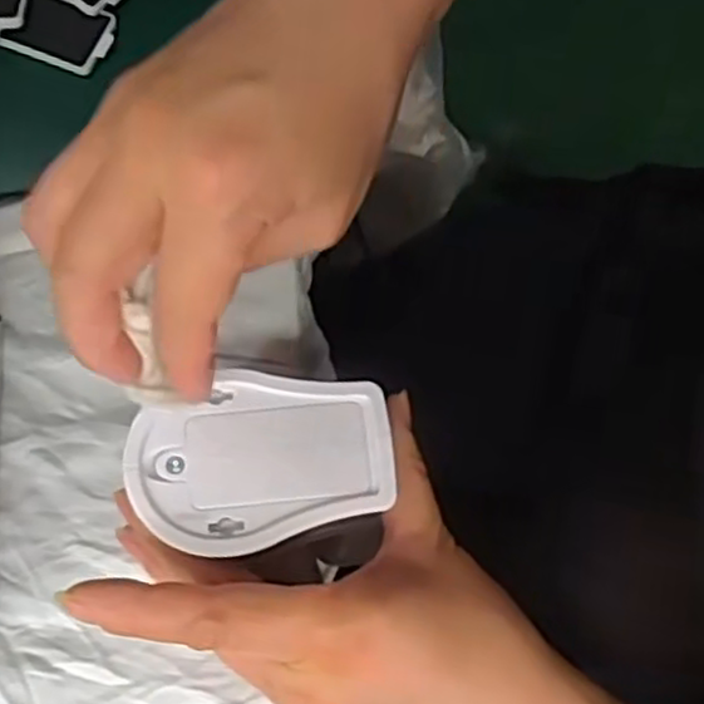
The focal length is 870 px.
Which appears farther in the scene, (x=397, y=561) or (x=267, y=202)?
(x=397, y=561)

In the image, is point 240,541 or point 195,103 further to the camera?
point 240,541

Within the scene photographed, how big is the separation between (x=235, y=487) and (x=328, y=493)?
0.103ft

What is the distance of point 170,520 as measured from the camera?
281 millimetres

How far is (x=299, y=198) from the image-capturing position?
9.36 inches

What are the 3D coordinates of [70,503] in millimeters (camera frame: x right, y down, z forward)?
(-111, 60, 334)

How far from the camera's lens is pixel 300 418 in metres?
0.296

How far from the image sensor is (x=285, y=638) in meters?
0.259

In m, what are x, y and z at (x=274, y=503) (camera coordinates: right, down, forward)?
(-0.026, 0.051, 0.288)

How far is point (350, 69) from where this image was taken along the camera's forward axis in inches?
9.14

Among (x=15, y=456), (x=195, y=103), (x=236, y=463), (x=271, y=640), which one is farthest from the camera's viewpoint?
(x=15, y=456)

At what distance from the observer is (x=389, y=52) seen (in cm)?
24.1

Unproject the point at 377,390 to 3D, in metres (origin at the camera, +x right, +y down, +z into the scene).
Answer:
(0.008, 0.014, 0.300)

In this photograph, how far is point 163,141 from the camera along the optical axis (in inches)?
8.72

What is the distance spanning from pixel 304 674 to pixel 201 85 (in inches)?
6.84

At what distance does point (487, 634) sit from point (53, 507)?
6.83 inches

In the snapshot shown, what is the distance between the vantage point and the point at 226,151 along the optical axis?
220 millimetres

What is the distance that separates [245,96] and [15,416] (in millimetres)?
186

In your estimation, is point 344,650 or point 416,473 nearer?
point 344,650

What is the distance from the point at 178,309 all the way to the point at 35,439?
0.131 meters

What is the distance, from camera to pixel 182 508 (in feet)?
0.927

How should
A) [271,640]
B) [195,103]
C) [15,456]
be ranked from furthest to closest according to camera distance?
[15,456], [271,640], [195,103]

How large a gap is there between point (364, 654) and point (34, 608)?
0.139 meters
